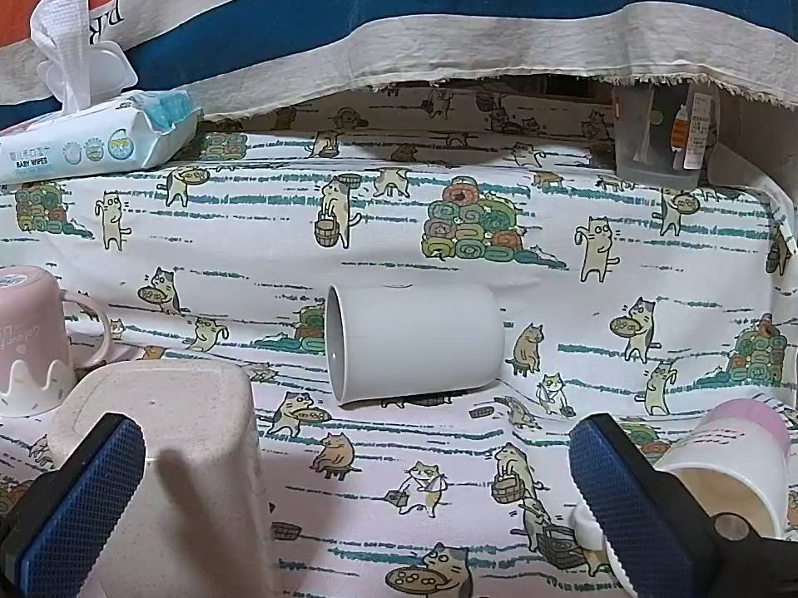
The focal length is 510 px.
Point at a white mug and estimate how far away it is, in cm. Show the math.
Position in the image: (410, 344)
Endpoints: (411, 285), (420, 396)
Apparent span = sqrt((420 - 411)^2 + (396 - 285)^2) = 111 px
Real span: about 7.4 cm
Distance from the camera = focal length * real span / apparent span = 510 * 7.4 / 111 = 34.0 cm
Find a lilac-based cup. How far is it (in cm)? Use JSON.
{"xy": [735, 473], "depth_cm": 13.9}
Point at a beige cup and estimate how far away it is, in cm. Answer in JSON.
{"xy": [185, 506], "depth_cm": 12.9}
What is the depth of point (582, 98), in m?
0.48
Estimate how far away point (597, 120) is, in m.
0.48
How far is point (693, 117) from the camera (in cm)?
31.0
